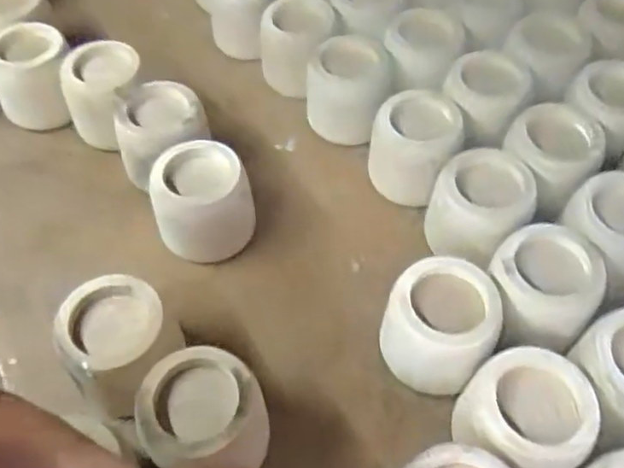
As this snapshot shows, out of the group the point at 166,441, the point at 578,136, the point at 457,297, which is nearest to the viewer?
the point at 166,441

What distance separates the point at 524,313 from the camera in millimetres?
702

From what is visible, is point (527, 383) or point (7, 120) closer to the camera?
point (527, 383)

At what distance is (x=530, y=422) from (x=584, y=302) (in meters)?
0.17

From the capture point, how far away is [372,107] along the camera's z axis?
0.94m

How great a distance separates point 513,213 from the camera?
767 millimetres

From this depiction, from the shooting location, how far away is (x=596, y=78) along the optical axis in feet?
2.90

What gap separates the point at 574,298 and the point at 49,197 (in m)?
0.77

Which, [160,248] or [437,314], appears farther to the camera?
[160,248]

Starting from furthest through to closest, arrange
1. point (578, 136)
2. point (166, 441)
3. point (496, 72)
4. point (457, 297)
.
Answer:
1. point (496, 72)
2. point (578, 136)
3. point (457, 297)
4. point (166, 441)

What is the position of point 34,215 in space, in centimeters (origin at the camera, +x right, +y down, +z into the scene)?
(-43.7, -2.9, 95.9)

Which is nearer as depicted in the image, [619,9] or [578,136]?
[578,136]

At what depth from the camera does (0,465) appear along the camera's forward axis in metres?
0.38

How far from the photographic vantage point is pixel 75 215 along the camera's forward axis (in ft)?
3.11

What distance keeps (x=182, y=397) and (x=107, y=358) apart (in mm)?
92

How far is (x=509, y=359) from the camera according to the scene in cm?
65.8

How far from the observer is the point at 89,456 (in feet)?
1.29

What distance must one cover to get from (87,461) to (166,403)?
23.8 centimetres

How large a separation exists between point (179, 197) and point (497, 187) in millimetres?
407

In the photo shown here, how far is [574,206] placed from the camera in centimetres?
77.2

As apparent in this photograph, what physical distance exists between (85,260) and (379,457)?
0.51 meters

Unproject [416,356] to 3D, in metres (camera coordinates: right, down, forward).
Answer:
(0.116, 0.136, 0.676)

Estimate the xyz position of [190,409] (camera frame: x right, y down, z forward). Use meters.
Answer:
(-0.131, 0.189, 0.657)
